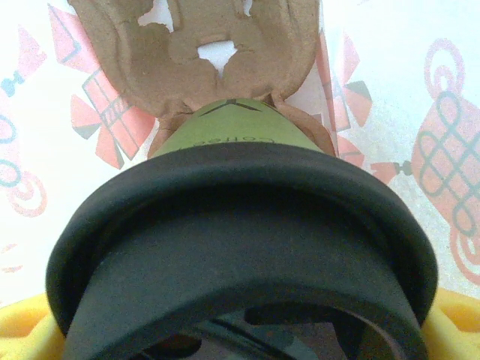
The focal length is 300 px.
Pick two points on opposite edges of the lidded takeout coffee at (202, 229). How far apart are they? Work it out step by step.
Physical span ≈ 7.9 cm
Endpoints: (64, 229), (421, 229)
Apparent span = 421 - 64 = 357 px
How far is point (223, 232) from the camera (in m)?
0.06
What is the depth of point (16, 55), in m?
0.18
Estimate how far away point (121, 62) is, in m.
0.17
